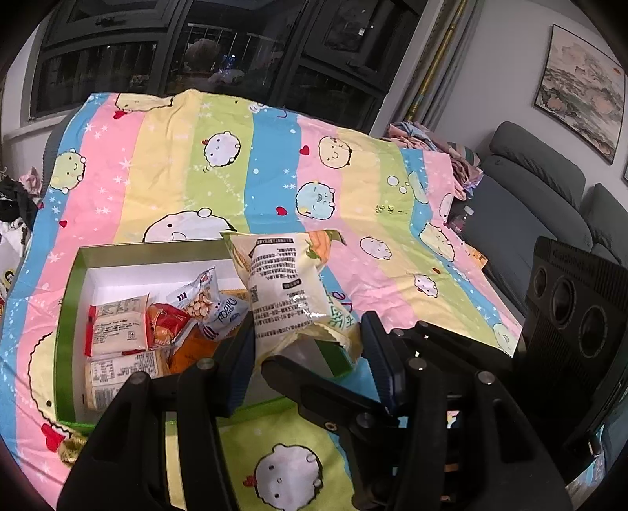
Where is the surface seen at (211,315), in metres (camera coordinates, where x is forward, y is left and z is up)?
(0.231, 0.108, -0.060)

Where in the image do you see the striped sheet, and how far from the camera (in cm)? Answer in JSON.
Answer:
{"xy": [353, 177], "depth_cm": 60.6}

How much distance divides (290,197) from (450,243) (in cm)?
58.9

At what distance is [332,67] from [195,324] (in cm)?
131.9

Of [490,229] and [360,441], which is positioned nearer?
[360,441]

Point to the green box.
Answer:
(74, 291)

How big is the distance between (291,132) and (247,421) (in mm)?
556

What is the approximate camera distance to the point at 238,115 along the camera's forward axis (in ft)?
1.447

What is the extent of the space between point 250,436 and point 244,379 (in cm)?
17.1

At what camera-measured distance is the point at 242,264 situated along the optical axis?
117 mm

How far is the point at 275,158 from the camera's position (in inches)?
19.56

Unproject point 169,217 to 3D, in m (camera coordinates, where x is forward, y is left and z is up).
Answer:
(0.383, 0.267, 0.073)

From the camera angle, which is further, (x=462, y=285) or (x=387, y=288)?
(x=462, y=285)

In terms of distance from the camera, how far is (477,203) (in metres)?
0.786

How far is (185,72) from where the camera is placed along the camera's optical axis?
0.723 metres

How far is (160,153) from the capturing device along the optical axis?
35.5 cm

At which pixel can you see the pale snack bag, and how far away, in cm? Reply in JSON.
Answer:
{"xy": [286, 291], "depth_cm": 10.3}

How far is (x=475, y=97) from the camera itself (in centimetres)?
98.9

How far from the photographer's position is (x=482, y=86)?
36.25 inches

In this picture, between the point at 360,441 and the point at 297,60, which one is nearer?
the point at 360,441
